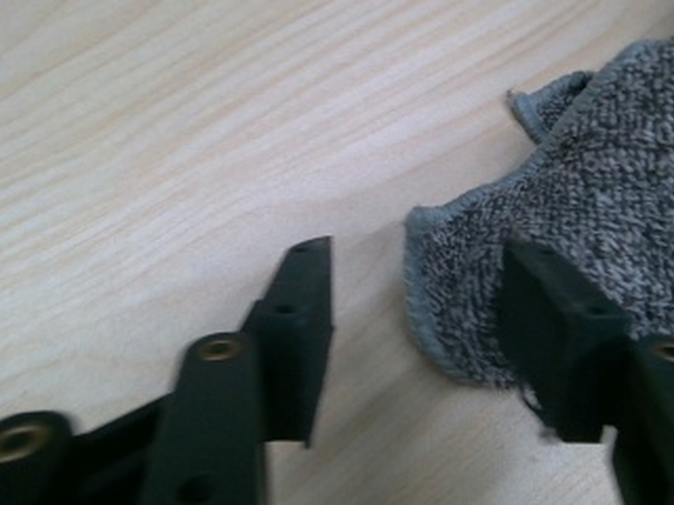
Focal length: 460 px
What's the front-to-back distance from point (102, 459) to the grey towel located at (672, 200), relative to the camera? No need to be exact.
Answer:
0.04 m, approximately.
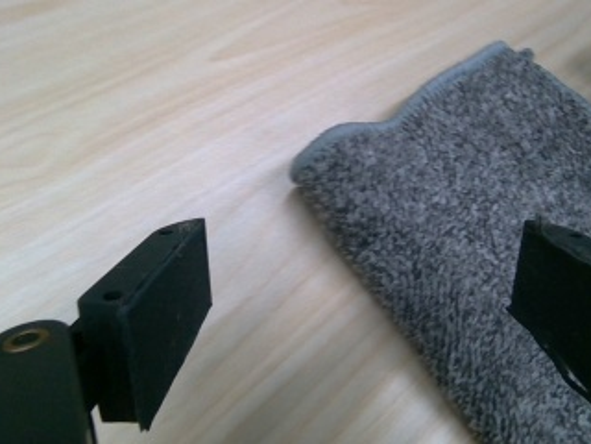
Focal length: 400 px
What's the front-to-back distance from the grey towel located at (490, 241) to point (233, 45), relative to the camera? No need to be exact.
Answer:
0.05 m, approximately.
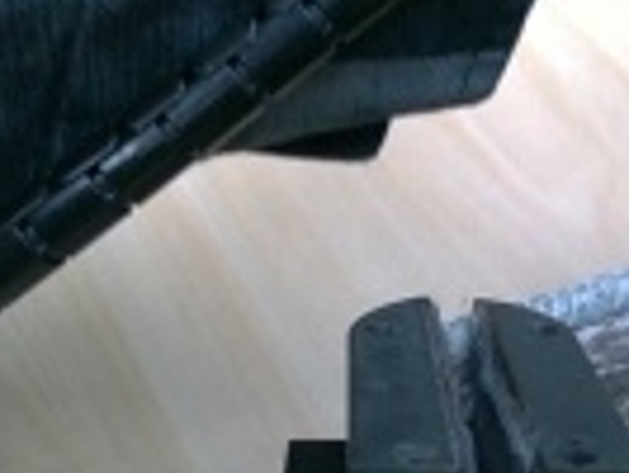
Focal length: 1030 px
What's the front-to-back distance from point (96, 63) to point (503, 281), relative to the camera? No need to be exact.
Answer:
0.14 m, approximately.
